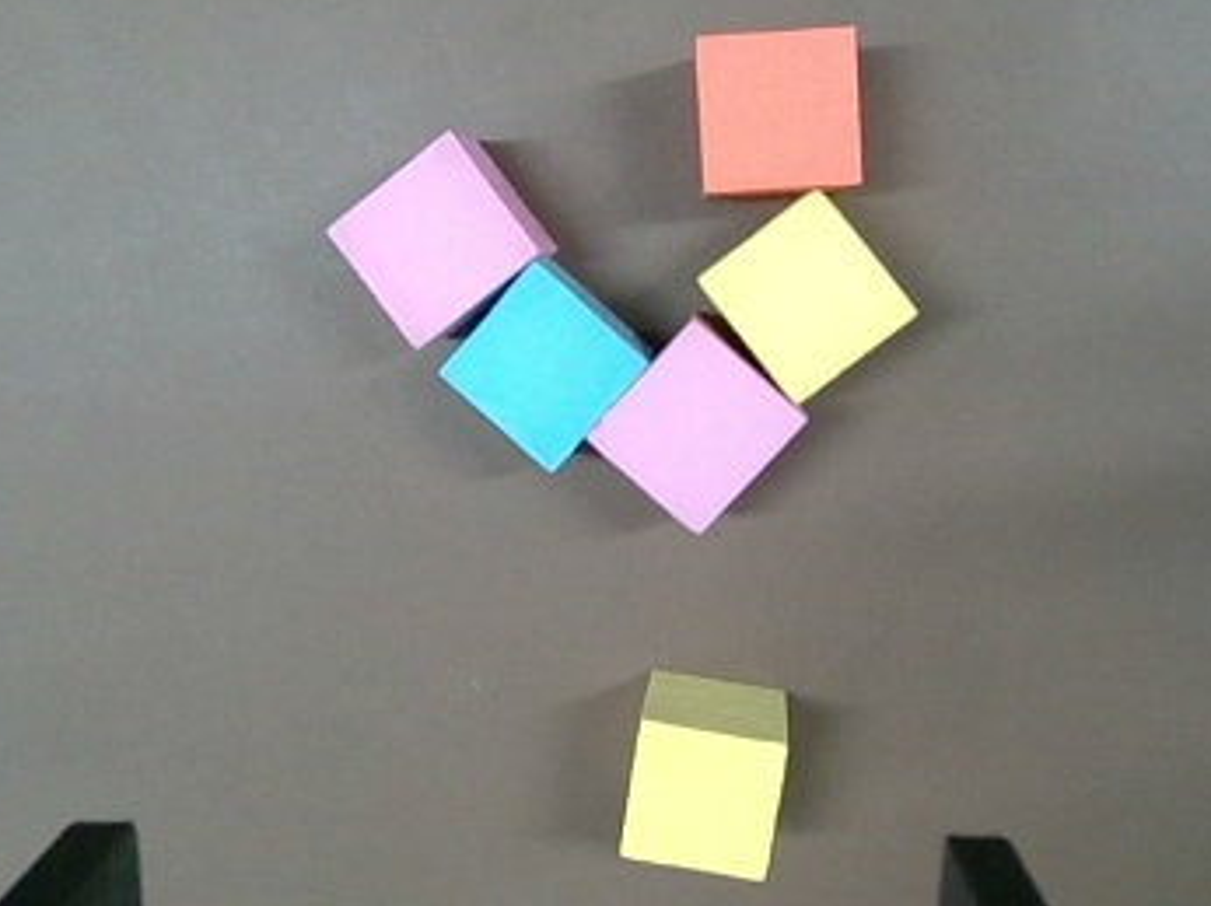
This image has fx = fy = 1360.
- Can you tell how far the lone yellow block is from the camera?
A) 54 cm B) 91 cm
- A
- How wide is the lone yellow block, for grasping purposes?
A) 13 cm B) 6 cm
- B
